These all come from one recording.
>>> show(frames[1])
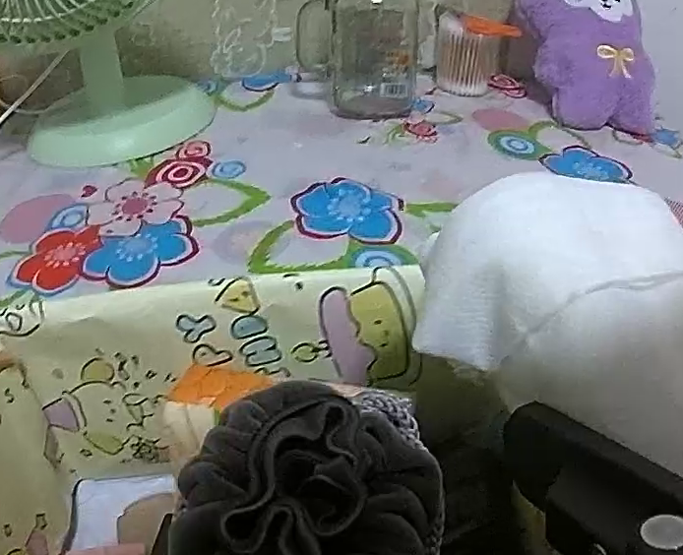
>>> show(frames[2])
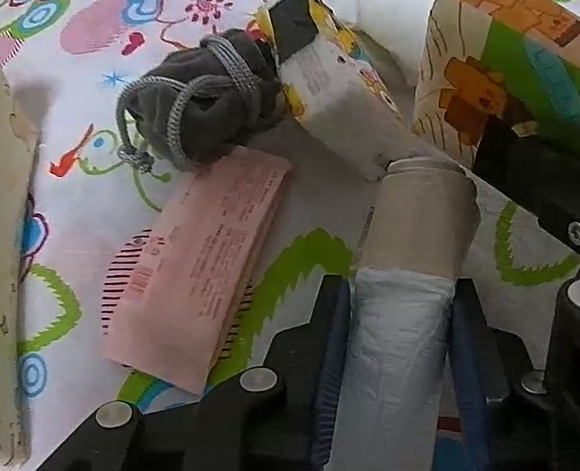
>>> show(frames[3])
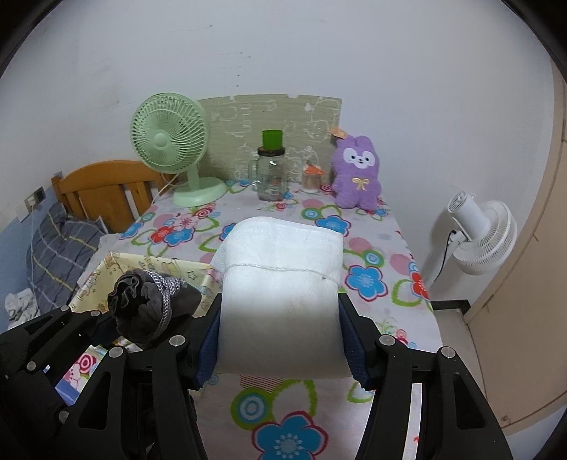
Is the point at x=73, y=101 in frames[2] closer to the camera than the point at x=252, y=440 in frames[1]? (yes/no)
No.
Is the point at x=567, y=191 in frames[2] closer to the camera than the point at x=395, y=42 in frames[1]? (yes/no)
Yes.
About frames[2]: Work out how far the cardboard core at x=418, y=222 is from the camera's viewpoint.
0.117 metres.
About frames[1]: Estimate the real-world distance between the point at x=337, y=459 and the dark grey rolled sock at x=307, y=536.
0.011 metres.
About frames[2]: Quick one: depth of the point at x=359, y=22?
0.200 metres.
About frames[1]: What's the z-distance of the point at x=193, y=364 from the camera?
0.184 metres.
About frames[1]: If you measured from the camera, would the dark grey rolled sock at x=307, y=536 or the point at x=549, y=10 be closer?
The dark grey rolled sock at x=307, y=536.
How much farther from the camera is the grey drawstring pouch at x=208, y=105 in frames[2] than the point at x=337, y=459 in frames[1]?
0.088 metres.
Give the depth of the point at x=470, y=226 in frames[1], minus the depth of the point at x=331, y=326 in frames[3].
0.024 metres.
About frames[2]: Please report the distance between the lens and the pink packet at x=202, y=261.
0.158 metres.
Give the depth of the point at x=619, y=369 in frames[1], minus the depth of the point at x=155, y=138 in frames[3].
-0.297 metres.
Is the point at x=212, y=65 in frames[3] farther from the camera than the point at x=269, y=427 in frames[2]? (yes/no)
Yes.
